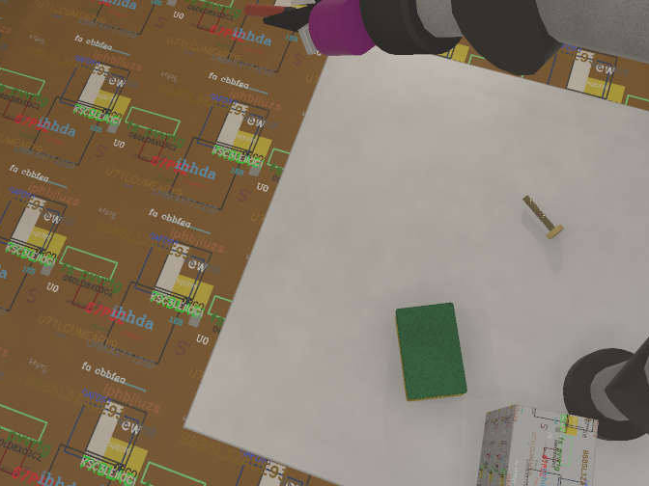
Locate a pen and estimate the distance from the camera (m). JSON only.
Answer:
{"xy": [265, 10], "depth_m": 0.565}

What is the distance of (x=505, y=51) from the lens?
0.39 meters

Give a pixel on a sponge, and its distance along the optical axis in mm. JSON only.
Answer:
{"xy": [430, 352], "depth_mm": 674}

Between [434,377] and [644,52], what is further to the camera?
[434,377]

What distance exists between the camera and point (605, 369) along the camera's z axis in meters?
0.65

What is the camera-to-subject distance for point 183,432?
4.520 feet

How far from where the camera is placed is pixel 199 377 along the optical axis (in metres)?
1.41

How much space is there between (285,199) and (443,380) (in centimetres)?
27.1

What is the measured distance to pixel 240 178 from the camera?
1.52 meters

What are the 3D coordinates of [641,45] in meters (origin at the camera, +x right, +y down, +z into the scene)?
(0.136, -0.085, 0.289)

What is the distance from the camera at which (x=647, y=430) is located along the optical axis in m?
0.54

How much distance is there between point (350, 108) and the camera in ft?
2.63

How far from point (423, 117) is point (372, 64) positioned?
94 millimetres

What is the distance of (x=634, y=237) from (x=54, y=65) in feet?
4.65

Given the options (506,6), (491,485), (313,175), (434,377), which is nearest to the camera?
(506,6)

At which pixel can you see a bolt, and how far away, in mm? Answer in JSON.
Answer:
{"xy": [543, 218], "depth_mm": 732}

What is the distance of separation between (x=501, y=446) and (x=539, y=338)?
0.18 meters

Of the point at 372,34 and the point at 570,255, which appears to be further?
the point at 570,255

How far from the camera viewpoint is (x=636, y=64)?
1520 millimetres

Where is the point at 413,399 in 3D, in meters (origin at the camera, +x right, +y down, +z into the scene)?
(0.089, 0.157, 0.675)
